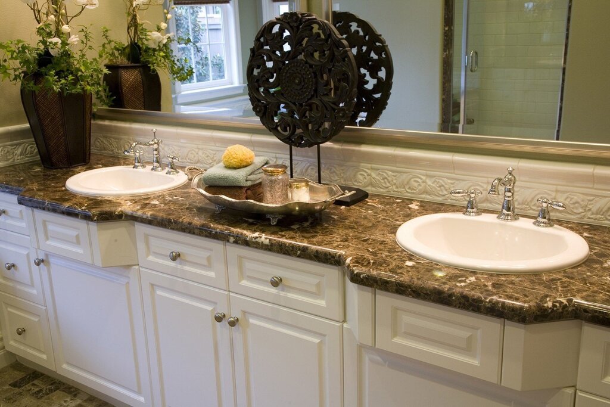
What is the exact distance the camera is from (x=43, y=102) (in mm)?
2395

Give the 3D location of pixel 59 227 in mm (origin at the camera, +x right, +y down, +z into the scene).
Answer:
(-832, 83, 2113)

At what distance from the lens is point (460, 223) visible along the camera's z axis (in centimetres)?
172

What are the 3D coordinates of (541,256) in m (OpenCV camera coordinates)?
(0.60, 0.14, 1.59)

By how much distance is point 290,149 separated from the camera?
6.57ft

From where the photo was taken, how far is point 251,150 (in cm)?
214

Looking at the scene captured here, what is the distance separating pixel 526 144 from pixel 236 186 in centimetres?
84

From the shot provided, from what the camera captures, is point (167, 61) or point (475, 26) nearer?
point (475, 26)

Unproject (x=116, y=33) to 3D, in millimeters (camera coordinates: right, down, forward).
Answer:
(-807, -729, 2670)

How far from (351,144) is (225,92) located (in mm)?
551

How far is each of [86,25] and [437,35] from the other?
158 centimetres

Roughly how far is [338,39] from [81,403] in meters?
1.71

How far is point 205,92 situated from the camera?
7.86 feet

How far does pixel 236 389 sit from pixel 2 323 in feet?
4.20

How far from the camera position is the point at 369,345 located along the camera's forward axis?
4.86 ft

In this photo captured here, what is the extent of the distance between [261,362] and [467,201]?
2.51 ft

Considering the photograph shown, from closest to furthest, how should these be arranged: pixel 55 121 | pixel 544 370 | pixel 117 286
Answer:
pixel 544 370 < pixel 117 286 < pixel 55 121

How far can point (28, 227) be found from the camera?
2.24m

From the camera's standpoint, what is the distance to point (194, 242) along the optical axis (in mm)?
1819

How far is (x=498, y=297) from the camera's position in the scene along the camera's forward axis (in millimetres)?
1252

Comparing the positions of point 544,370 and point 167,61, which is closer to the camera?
point 544,370

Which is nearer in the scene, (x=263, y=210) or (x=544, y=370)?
(x=544, y=370)

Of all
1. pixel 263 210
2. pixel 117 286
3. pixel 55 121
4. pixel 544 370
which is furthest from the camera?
pixel 55 121
